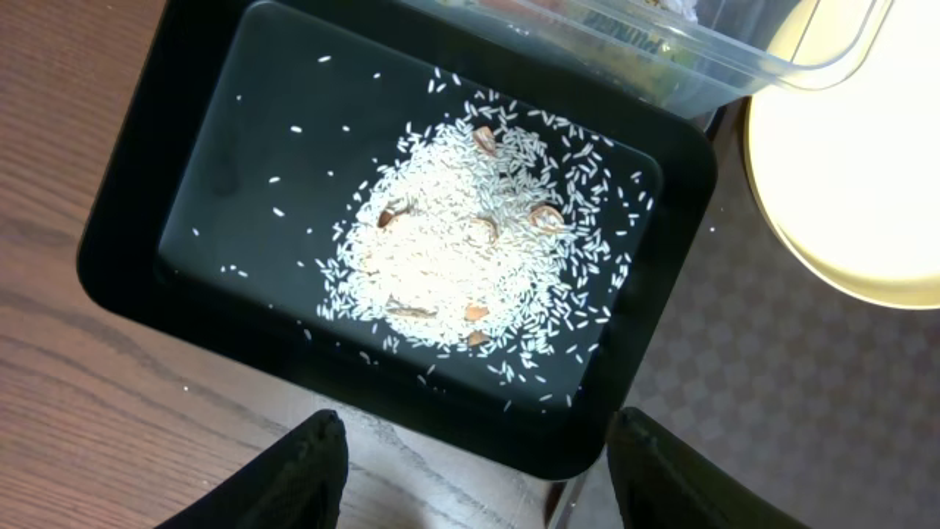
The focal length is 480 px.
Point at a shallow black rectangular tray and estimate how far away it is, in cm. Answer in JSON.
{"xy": [200, 144], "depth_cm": 26.0}
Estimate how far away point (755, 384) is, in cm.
27.0
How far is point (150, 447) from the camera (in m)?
0.27
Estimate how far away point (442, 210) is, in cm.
26.0
